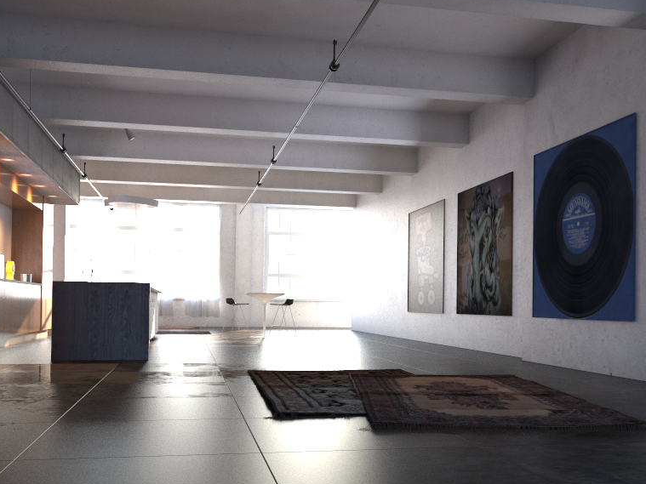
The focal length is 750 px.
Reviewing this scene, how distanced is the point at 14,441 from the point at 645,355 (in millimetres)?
5831

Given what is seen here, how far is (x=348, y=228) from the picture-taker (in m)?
24.4

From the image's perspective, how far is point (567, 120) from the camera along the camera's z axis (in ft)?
29.6

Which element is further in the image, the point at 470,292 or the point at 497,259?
the point at 470,292

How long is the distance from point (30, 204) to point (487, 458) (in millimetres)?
12022

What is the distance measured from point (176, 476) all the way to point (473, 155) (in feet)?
33.9

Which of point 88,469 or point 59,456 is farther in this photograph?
point 59,456

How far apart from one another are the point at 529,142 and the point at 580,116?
1300 mm

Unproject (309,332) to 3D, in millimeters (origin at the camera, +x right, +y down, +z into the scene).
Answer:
(-350, 2330, 19373)

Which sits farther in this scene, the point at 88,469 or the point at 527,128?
the point at 527,128

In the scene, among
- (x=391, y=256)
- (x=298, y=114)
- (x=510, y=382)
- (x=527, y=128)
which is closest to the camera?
(x=510, y=382)

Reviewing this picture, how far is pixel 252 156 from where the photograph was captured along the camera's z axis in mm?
15110

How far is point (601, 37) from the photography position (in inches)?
329

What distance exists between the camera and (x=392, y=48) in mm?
9666

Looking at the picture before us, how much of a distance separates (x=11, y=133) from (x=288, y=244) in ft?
47.7

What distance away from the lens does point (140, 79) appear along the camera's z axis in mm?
11288

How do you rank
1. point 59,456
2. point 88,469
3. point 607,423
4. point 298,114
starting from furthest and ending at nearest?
point 298,114, point 607,423, point 59,456, point 88,469

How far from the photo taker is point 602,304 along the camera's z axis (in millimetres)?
8039

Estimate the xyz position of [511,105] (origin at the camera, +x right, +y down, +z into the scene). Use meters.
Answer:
(2.78, -2.00, 11.16)

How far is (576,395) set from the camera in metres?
6.01

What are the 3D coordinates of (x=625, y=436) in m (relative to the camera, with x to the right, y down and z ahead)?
(1.68, 1.08, 4.06)

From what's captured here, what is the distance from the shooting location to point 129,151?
1469cm

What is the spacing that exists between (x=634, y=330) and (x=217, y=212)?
1735cm
